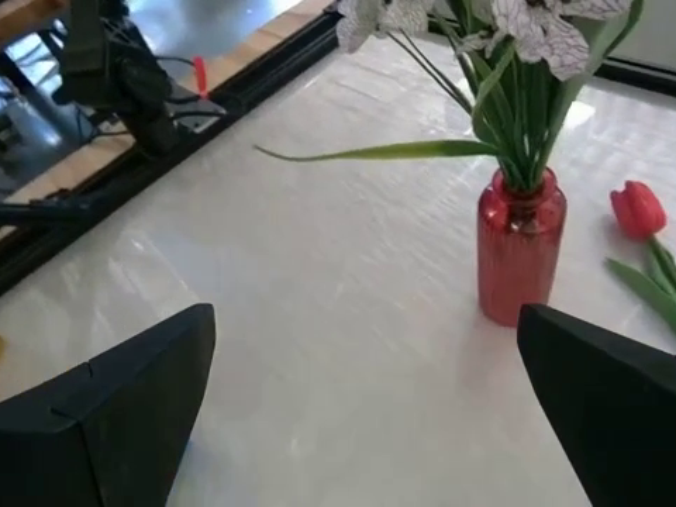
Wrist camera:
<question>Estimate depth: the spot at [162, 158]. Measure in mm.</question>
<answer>about 576 millimeters</answer>
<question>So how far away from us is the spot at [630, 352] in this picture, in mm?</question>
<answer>about 79 millimeters</answer>
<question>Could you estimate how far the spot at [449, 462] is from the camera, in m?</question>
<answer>about 0.306 meters</answer>
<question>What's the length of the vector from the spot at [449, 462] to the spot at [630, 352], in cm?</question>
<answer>about 25.9 centimeters</answer>
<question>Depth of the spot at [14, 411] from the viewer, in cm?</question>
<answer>about 5.8 centimeters</answer>
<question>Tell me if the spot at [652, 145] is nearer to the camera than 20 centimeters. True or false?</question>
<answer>false</answer>
